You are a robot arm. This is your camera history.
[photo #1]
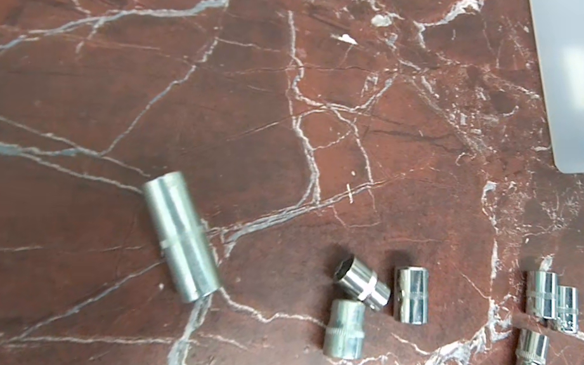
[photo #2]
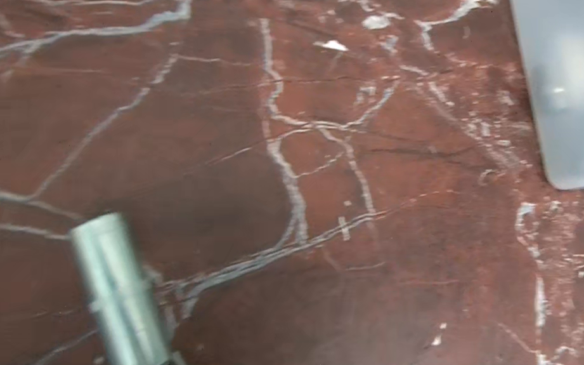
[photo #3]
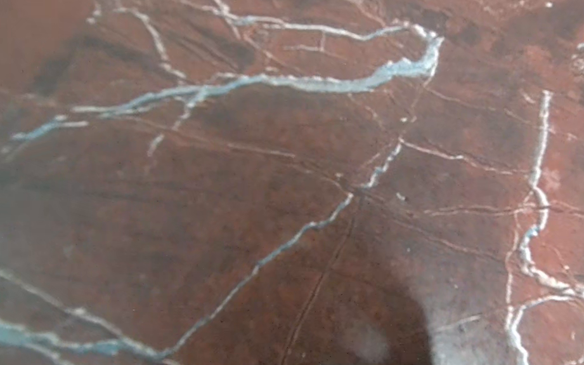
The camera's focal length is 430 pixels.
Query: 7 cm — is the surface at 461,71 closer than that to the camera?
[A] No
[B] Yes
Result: [A] No
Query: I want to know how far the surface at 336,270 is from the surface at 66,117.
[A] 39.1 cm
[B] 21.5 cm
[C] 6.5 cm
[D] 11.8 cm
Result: [C] 6.5 cm
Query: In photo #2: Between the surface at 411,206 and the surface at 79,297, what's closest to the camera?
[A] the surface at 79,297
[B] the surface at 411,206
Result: [A] the surface at 79,297
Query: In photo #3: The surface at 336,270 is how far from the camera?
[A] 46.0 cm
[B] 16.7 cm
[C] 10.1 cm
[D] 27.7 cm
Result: [C] 10.1 cm
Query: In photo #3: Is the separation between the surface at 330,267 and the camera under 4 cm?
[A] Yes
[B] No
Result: [B] No
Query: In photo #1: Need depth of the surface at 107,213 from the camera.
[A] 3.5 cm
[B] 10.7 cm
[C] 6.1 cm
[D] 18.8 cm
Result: [D] 18.8 cm
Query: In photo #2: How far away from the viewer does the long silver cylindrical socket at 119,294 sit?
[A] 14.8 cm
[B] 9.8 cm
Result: [A] 14.8 cm
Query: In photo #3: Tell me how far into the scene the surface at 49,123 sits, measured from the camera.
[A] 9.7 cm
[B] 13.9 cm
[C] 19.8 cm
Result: [A] 9.7 cm
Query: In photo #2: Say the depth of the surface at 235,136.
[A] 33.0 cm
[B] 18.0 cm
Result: [B] 18.0 cm
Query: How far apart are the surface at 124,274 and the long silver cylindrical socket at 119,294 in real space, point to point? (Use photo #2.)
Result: 0.6 cm
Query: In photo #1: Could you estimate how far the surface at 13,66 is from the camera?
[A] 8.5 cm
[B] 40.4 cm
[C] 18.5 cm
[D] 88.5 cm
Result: [C] 18.5 cm
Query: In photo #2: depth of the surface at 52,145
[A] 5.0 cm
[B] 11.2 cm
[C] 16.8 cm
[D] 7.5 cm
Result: [C] 16.8 cm
